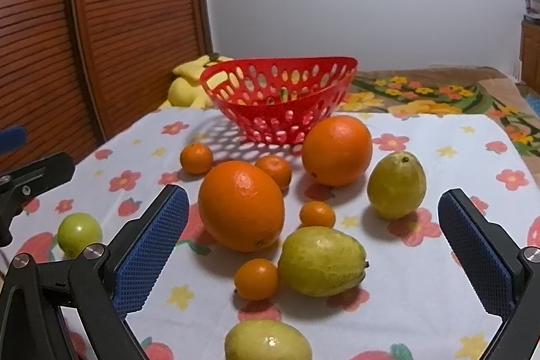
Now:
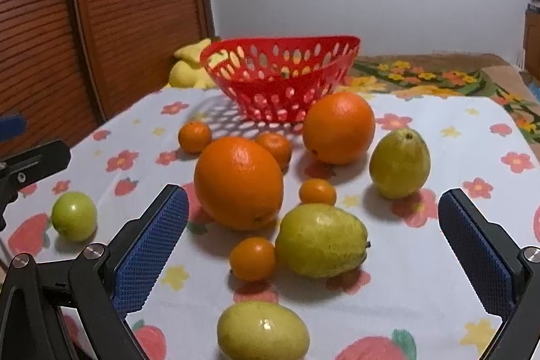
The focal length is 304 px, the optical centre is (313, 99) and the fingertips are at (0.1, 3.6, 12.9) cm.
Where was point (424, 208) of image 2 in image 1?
[421, 227]
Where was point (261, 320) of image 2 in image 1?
[266, 337]
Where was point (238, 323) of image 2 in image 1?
[244, 341]
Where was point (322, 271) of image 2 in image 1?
[322, 290]
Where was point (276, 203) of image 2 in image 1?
[277, 226]
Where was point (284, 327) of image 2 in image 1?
[288, 344]
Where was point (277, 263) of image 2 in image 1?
[280, 283]
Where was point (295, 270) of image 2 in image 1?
[297, 290]
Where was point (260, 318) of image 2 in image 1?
[265, 336]
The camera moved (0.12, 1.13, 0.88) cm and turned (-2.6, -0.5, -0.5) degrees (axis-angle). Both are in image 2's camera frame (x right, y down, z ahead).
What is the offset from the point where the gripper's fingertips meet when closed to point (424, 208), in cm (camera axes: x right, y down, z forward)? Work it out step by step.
Match in image 1: (421, 227)
Lens distortion: too large to triangulate
Depth ≈ 26.3 cm
Right of the camera ≈ 10.6 cm
Down from the camera ≈ 10.3 cm
From the fingertips = (right, down, depth) - fingertips = (10.6, 10.3, 26.3) - (0.1, 3.6, 12.9) = (10.5, 6.7, 13.4) cm
Would closing now pinch that exact spot? no
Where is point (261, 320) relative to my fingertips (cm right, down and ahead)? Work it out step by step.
Match in image 1: (266, 337)
Lens distortion: too large to triangulate
Depth ≈ 13.3 cm
Right of the camera ≈ -2.9 cm
Down from the camera ≈ 12.1 cm
From the fingertips = (right, down, depth) - fingertips = (-2.9, 12.1, 13.3) - (0.1, 3.6, 12.9) = (-3.0, 8.5, 0.4) cm
Would closing now pinch that exact spot? no
